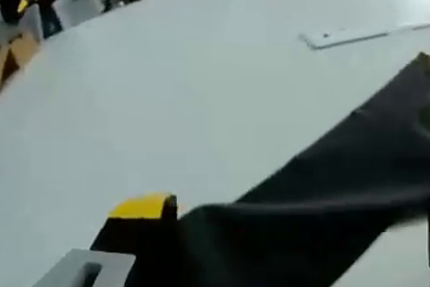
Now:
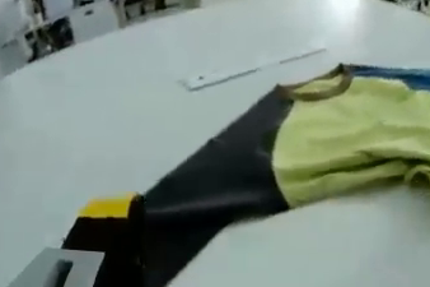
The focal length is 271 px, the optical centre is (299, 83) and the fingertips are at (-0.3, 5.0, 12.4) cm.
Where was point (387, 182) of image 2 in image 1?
out of view
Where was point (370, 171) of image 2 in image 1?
out of view
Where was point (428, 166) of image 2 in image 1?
out of view
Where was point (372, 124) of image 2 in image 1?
out of view
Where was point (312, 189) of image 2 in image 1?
out of view
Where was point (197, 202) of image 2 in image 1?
[349, 191]
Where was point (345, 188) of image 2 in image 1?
out of view
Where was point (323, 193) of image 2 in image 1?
out of view
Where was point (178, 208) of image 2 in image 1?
[324, 200]
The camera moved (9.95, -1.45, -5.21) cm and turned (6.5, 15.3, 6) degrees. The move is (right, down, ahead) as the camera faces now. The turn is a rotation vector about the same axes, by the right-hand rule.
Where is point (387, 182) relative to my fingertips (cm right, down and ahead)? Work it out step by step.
Same point in image 1: out of view, so can't triangulate
Depth by eye ≈ 26.1 cm
Right of the camera ≈ 9.3 cm
Down from the camera ≈ 10.3 cm
Offset = (right, down, depth) − fingertips = (9.3, 10.3, 26.1) − (-0.3, 5.0, 12.4) = (9.6, 5.3, 13.7) cm
Between the fingers? no
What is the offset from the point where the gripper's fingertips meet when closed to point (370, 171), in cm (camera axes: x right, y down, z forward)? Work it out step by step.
Same point in image 1: out of view, so can't triangulate
Depth by eye ≈ 25.0 cm
Right of the camera ≈ 7.0 cm
Down from the camera ≈ 8.6 cm
Offset = (right, down, depth) − fingertips = (7.0, 8.6, 25.0) − (-0.3, 5.0, 12.4) = (7.3, 3.6, 12.6) cm
Between the fingers? no
